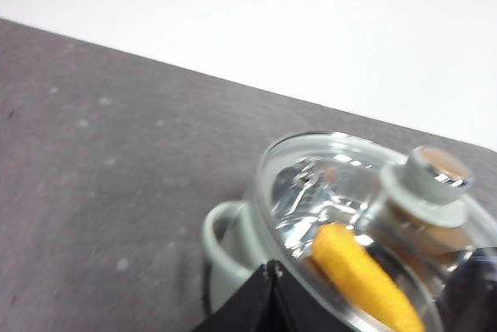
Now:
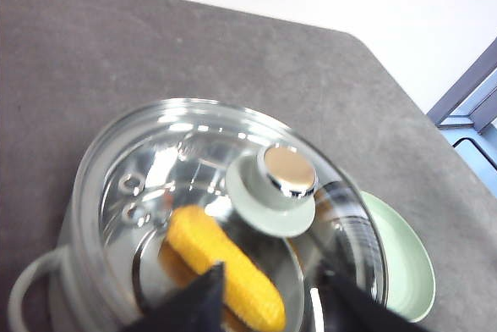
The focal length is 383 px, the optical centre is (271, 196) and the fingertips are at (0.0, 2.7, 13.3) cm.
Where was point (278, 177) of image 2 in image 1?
[435, 166]
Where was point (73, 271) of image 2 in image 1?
[250, 218]
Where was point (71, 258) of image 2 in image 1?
[250, 209]
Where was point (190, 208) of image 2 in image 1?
[335, 224]
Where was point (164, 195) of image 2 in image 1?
[313, 223]
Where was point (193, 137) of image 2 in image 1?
[346, 170]
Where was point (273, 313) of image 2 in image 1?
[412, 331]
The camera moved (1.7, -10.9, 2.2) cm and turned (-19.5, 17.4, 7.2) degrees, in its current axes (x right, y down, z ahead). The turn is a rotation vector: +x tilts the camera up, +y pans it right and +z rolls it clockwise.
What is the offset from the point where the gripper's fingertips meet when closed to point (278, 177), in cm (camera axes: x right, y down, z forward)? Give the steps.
Same point in image 1: (435, 166)
Lens distortion: small
Corrected for the turn = (435, 166) rotated by (19.5, -17.4, -7.2) degrees = (305, 19)
Shift in y = 19 − 177 = -158 px
Pixels from centre = 19 − 196 = -177 px
Depth = (focal length × move down − pixels from centre × move ahead) ÷ shift = (383 × (-10.9) − (-177) × 2.2) ÷ (-158) = (-4174.7 − (-389.4)) ÷ (-158) = -3785.3 ÷ (-158) = 24.0 cm
Right of the camera = (x − centre x) × depth ÷ focal length = (278 − 271) × 24.0 ÷ 383 = 0.4 cm
Down from the camera = (y − centre y) × depth ÷ focal length = (177 − 196) × 24.0 ÷ 383 = -1.2 cm
Offset = (right, down, depth) − fingertips = (0.4, -1.2, 24.0) − (0.0, 2.7, 13.3) = (0.4, -3.9, 10.7) cm
Is that point where the fingertips would close? no
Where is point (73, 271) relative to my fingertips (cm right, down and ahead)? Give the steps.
Same point in image 1: (250, 218)
Lens distortion: small
Corrected for the turn = (250, 218) rotated by (19.5, -17.4, -7.2) degrees = (118, 92)
Shift in y = 92 − 271 = -179 px
Pixels from centre = 92 − 196 = -104 px
Depth = (focal length × move down − pixels from centre × move ahead) ÷ shift = (383 × (-10.9) − (-104) × 2.2) ÷ (-179) = (-4174.7 − (-228.8)) ÷ (-179) = -3945.9 ÷ (-179) = 22.0 cm
Right of the camera = (x − centre x) × depth ÷ focal length = (73 − 271) × 22.0 ÷ 383 = -11.4 cm
Down from the camera = (y − centre y) × depth ÷ focal length = (271 − 196) × 22.0 ÷ 383 = 4.3 cm
Offset = (right, down, depth) − fingertips = (-11.4, 4.3, 22.0) − (0.0, 2.7, 13.3) = (-11.4, 1.6, 8.7) cm
Is that point where the fingertips would close? no
